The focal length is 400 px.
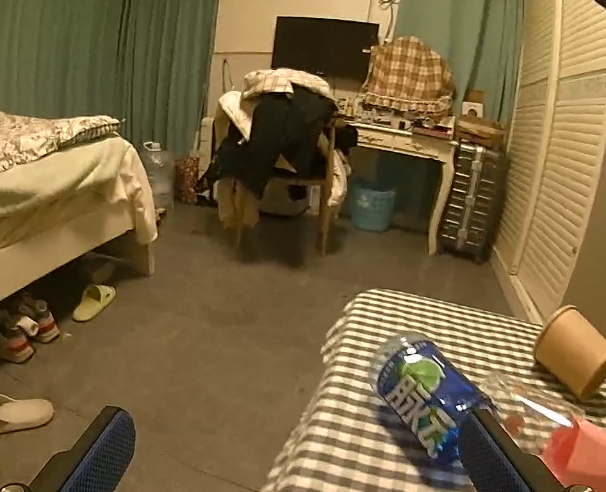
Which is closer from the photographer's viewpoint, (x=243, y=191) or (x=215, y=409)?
(x=215, y=409)

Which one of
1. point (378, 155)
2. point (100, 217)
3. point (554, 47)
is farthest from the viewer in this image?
point (378, 155)

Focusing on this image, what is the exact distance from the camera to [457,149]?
2.194 meters

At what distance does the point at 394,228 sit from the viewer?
276.3 centimetres

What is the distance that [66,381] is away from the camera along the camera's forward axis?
968 mm

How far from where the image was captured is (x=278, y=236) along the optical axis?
2.352 metres

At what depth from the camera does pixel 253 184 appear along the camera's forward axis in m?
1.837

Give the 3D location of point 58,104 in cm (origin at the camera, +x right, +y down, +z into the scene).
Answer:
(-190.6, -119.7, 255.7)

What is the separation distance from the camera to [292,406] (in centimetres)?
103.1

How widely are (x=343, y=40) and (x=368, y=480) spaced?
282.9 centimetres

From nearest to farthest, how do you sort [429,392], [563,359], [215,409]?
[429,392]
[563,359]
[215,409]

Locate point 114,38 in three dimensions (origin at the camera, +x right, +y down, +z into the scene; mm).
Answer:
(-1675, -1965, 2959)

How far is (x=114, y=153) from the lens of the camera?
50.03 inches

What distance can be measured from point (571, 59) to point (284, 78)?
135.8 centimetres

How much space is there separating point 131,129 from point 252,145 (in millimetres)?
2276

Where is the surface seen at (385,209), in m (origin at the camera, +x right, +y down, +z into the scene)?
(0.552, -0.253, 2.600)

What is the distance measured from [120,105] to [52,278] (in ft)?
7.753

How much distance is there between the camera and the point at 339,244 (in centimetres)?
233.7

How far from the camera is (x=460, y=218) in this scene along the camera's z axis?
229.4 cm

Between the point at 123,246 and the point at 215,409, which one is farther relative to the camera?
the point at 123,246

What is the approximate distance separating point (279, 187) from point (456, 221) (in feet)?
3.714

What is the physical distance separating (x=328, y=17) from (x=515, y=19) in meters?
1.339

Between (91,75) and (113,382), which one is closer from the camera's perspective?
(113,382)
